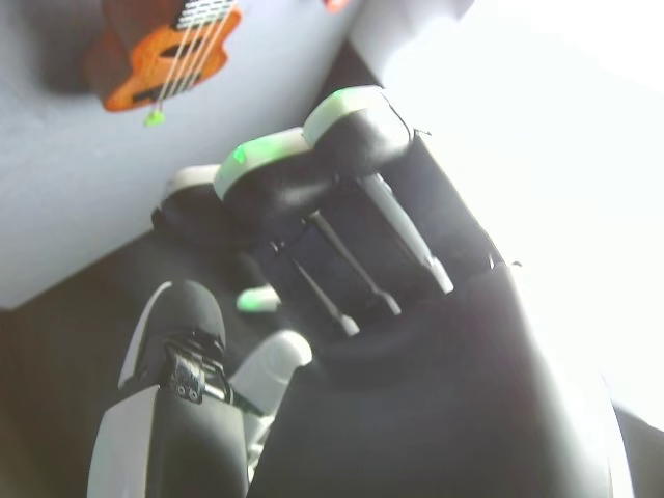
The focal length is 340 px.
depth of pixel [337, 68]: 581 mm.
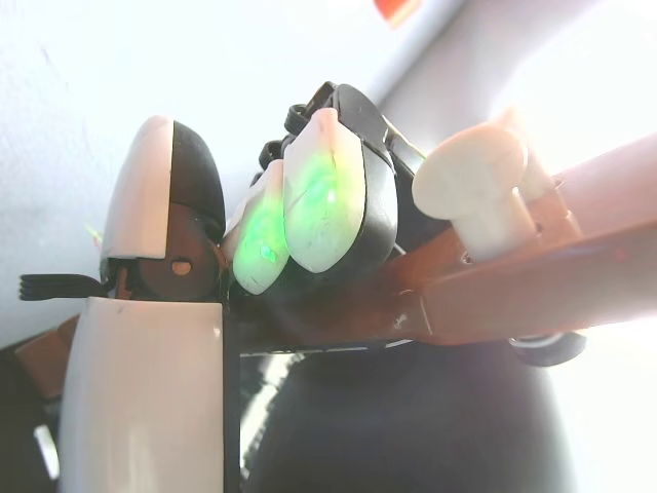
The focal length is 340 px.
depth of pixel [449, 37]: 376 mm.
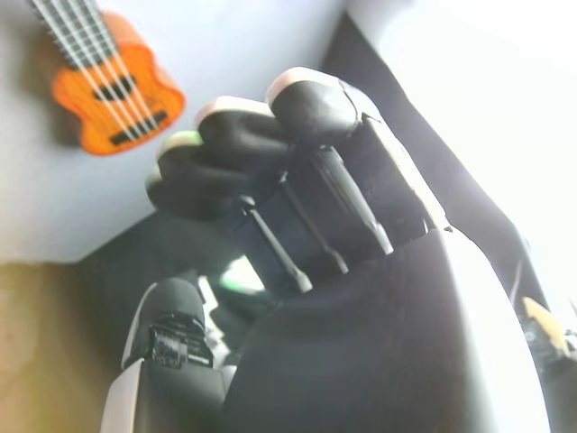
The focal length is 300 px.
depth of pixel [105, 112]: 259 mm.
